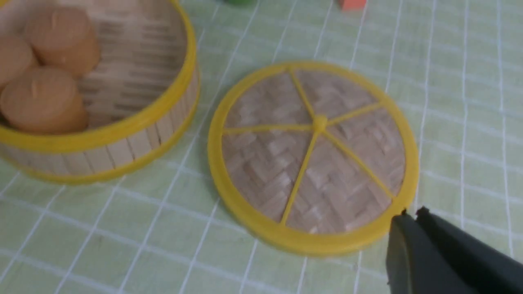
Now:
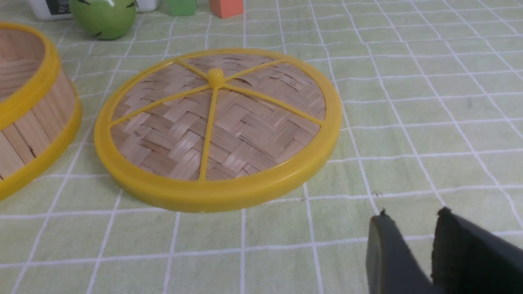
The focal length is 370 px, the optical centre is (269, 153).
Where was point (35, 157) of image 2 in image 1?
[160, 144]
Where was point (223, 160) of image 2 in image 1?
[303, 211]
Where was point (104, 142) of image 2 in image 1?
[213, 151]
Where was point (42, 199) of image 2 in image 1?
[158, 184]
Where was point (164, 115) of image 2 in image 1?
[267, 144]
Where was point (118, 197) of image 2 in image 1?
[215, 204]
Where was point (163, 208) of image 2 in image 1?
[246, 228]
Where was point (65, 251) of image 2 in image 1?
[171, 241]
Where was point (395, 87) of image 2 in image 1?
[473, 169]
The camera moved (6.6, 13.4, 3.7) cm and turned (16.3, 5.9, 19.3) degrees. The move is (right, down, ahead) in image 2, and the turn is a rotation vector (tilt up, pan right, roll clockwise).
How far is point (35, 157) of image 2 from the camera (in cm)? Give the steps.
Match in image 1: (160, 144)
Lens distortion: small
Corrected for the turn = (160, 144) rotated by (-16.3, -5.9, -19.3) degrees = (133, 299)
Shift in y = 299 - 157 = 142 px
Pixels from centre = 299 - 153 = 146 px
Depth = (focal length × move down - pixels from centre × move ahead) / shift = (370 × 13.4 - 146 × 3.7) / 142 = (4958 - 540.2) / 142 = 4417.8 / 142 = 31.1 cm
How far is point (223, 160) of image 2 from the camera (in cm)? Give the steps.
Match in image 1: (303, 211)
Lens distortion: small
Corrected for the turn = (303, 211) rotated by (-16.3, -5.9, -19.3) degrees = (304, 315)
Shift in y = 315 - 160 = 155 px
Pixels from centre = 315 - 153 = 162 px
Depth = (focal length × move down - pixels from centre × move ahead) / shift = (370 × 13.4 - 162 × 3.7) / 155 = (4958 - 599.4) / 155 = 4358.6 / 155 = 28.1 cm
